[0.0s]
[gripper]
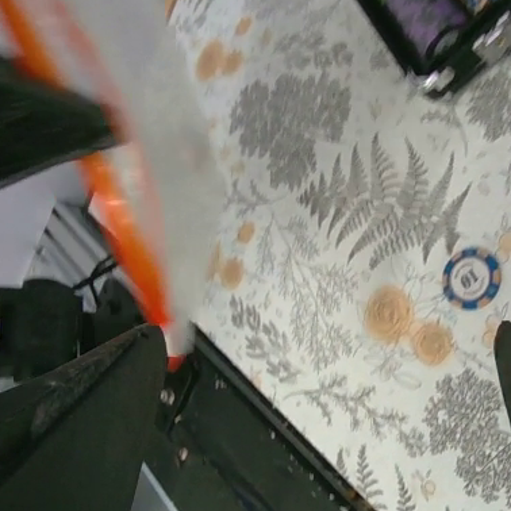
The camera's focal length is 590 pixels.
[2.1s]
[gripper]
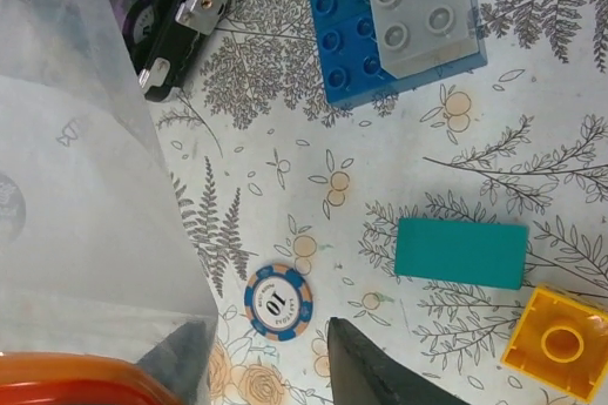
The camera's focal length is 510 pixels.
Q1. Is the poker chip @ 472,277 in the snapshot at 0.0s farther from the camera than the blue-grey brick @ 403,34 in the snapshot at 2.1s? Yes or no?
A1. yes

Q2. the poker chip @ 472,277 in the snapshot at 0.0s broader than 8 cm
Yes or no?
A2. no

